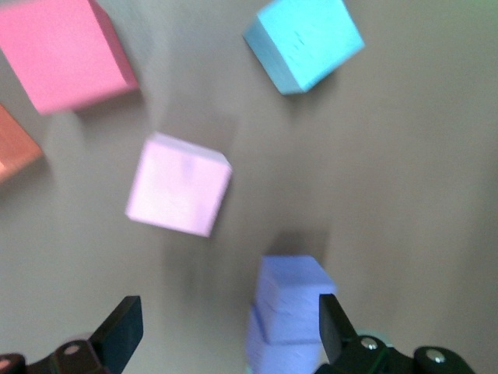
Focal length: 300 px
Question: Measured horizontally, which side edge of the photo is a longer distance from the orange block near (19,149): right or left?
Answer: right

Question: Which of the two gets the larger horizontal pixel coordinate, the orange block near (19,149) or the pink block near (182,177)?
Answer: the pink block

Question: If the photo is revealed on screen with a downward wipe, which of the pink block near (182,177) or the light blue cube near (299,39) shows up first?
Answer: the light blue cube

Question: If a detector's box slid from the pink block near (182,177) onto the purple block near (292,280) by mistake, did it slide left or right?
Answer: right

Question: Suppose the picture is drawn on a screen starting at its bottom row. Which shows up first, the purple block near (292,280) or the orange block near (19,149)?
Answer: the purple block

